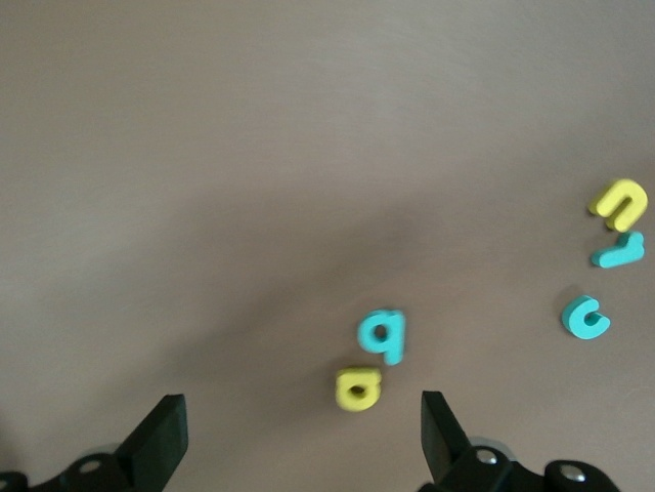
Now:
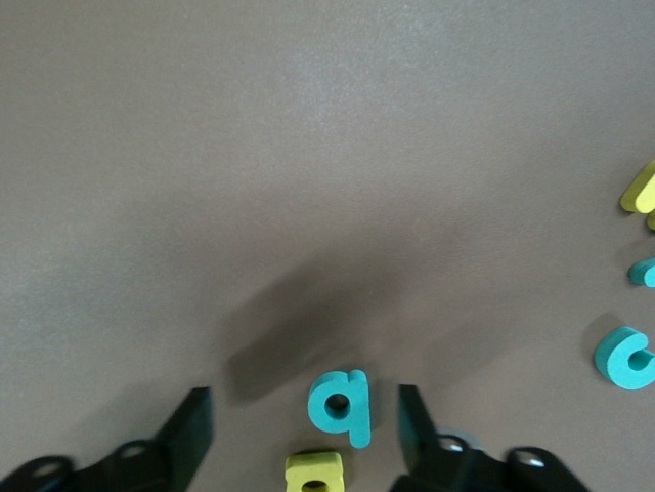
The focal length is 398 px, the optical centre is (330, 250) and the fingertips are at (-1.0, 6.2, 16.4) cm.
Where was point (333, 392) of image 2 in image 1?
[377, 323]
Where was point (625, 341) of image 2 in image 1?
[582, 305]
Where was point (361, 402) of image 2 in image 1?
[396, 331]
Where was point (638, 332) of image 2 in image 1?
[592, 299]
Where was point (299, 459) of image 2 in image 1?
[348, 370]
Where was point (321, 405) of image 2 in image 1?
[367, 332]
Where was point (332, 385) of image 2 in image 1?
[375, 319]
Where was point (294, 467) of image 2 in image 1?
[344, 375]
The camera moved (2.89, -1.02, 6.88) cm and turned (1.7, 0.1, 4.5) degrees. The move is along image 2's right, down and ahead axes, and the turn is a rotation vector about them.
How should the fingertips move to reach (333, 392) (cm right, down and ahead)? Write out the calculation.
In image 1: (377, 323)
Lens distortion: small
Corrected for the turn = (377, 323) rotated by (-1.7, -0.1, -4.5) degrees = (383, 331)
Shift in y = 331 - 392 = -61 px
Pixels from centre = 331 - 250 = 81 px
Depth = (focal length * move down - pixels from centre * move ahead) / shift = (398 * (-1.02) - 81 * 6.88) / (-61) = (-405.96 - 557.28) / (-61) = -963.24 / (-61) = 15.8 cm
Right of the camera = (x - centre x) * depth / focal length = (333 - 330) * 15.8 / 398 = 0.1 cm
Down from the camera = (y - centre y) * depth / focal length = (392 - 250) * 15.8 / 398 = 5.6 cm
From the fingertips = (right, down, depth) - fingertips = (0.1, 5.6, 15.8) - (-1.0, 6.2, 16.4) = (1.1, -0.6, -0.6) cm
Between the fingers? yes
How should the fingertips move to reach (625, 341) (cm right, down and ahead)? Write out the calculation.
In image 1: (582, 305)
Lens distortion: small
Corrected for the turn = (582, 305) rotated by (-1.7, -0.1, -4.5) degrees = (586, 297)
Shift in y = 297 - 341 = -44 px
Pixels from centre = 297 - 250 = 47 px
Depth = (focal length * move down - pixels from centre * move ahead) / shift = (398 * (-1.02) - 47 * 6.88) / (-44) = (-405.96 - 323.36) / (-44) = -729.32 / (-44) = 16.6 cm
Right of the camera ≈ 12.5 cm
Down from the camera ≈ 3.9 cm
From the fingertips = (right, down, depth) - fingertips = (12.5, 3.9, 16.6) - (-1.0, 6.2, 16.4) = (13.5, -2.3, 0.2) cm
Between the fingers? no
